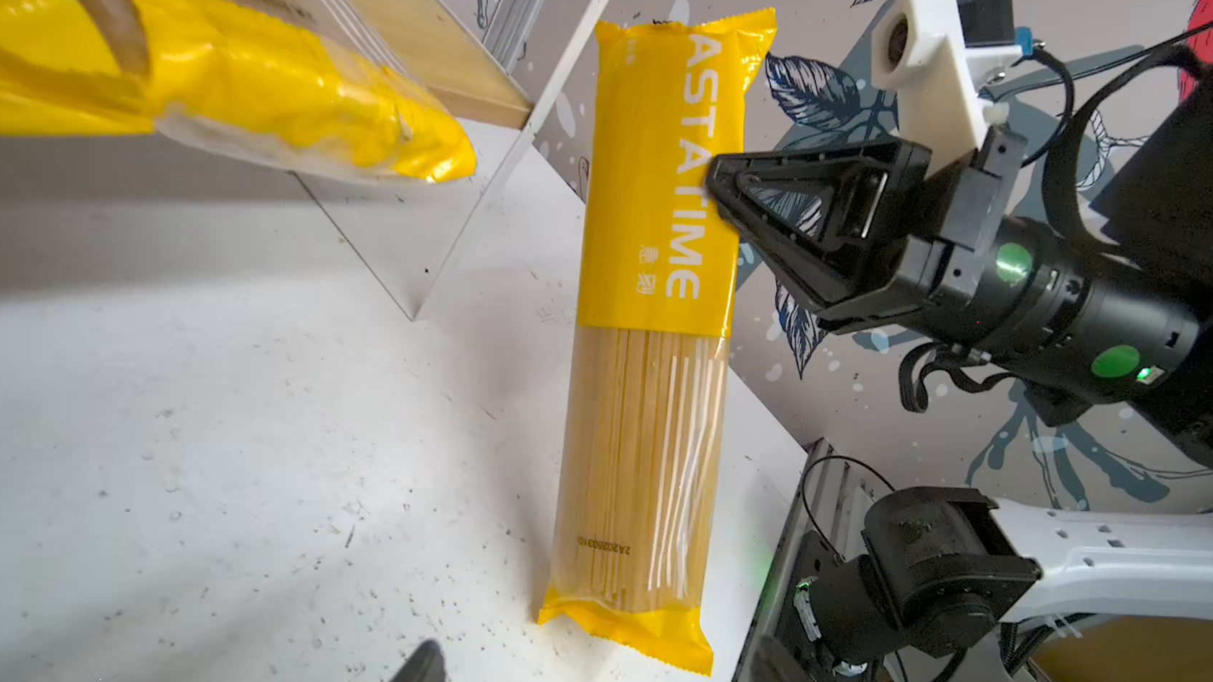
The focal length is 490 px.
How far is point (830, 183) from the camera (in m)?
0.225
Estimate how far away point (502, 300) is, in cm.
42.6
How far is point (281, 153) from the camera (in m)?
0.116
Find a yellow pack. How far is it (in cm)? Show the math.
Pixel: (648, 376)
Edges: (577, 327), (728, 341)
Size in pixels = sqrt((728 - 577)^2 + (341 - 327)^2) = 152 px
Physical size: about 7.4 cm
Depth = focal length * physical size / size in pixels = 490 * 7.4 / 152 = 23.9 cm
